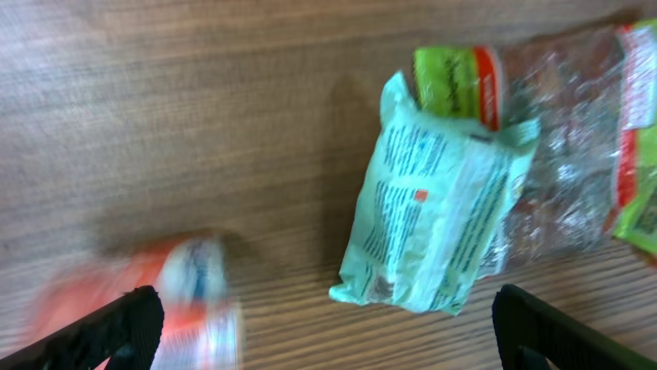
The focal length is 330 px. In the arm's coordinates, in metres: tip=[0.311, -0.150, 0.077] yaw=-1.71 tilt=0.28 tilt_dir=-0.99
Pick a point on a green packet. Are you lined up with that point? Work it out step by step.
Green packet: at (448, 169)
Where the gripper would land: (293, 205)
Error right in the picture ≈ 0.064 m
Error up in the picture ≈ 0.027 m
Picture right, in the arm's axes = (cos(yaw), sin(yaw)) = (cos(-1.71), sin(-1.71)) = (-0.139, -0.990)
Picture up, in the arm's axes = (-sin(yaw), cos(yaw)) = (0.990, -0.139)
Move = error right × picture right + error up × picture up = 0.064 × (-0.139, -0.990) + 0.027 × (0.990, -0.139) = (0.018, -0.067) m
Target = tip + move = (0.311, -0.150) + (0.018, -0.067) = (0.329, -0.217) m
Length of the move = √(0.018² + (-0.067)²) = 0.069 m
Lined up (within 0.02 m)? 0.069 ≥ 0.02, so no
